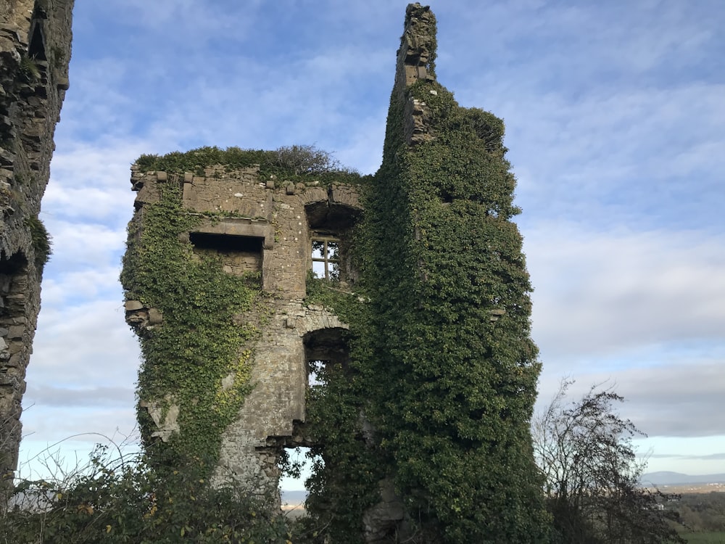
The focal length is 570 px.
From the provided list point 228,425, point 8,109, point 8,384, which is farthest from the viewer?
point 228,425

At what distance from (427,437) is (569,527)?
13.3 feet

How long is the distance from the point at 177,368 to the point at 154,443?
1.62 metres

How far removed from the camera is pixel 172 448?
1059 centimetres

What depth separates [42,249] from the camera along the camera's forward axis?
31.7 feet

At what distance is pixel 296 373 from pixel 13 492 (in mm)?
5908

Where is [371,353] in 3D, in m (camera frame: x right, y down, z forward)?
(0.20, 1.76, 12.31)

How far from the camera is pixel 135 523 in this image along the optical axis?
670 centimetres

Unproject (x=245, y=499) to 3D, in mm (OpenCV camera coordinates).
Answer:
(-1606, 3118, 7816)

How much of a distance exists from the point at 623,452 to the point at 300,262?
8.26m

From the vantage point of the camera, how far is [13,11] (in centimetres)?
706

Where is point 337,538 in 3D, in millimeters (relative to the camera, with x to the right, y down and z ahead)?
(-494, 5261, 11250)

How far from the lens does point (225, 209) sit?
13.0 m

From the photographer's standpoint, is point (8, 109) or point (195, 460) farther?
point (195, 460)

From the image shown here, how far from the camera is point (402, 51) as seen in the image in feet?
47.3

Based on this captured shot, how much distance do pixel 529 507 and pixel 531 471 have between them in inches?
26.3

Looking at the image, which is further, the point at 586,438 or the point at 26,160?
the point at 586,438

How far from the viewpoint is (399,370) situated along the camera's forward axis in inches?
450

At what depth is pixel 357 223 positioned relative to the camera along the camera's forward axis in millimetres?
14141

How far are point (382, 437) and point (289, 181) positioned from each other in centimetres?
632

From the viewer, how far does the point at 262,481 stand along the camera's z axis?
10.8m

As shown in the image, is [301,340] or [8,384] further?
[301,340]

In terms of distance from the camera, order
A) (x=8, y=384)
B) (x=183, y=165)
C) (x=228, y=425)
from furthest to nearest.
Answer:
(x=183, y=165)
(x=228, y=425)
(x=8, y=384)
